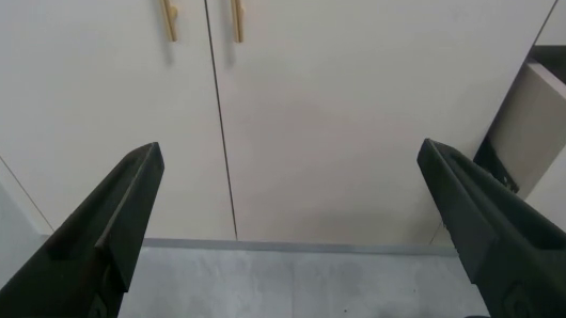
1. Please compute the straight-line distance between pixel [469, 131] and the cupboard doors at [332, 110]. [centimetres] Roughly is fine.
19 centimetres
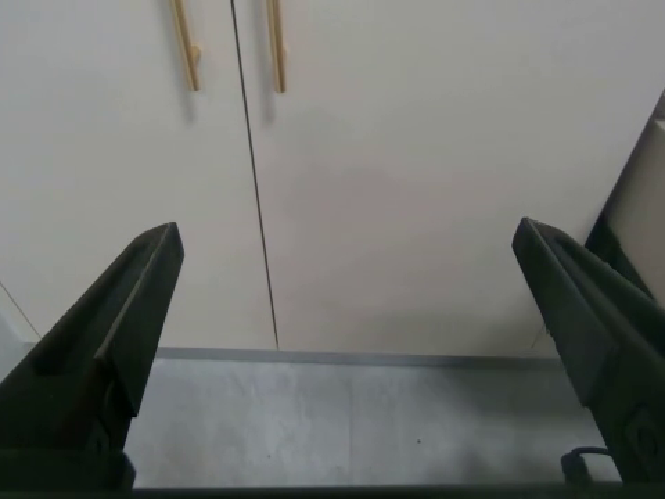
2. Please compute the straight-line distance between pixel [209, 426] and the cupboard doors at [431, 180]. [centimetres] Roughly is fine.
48 centimetres
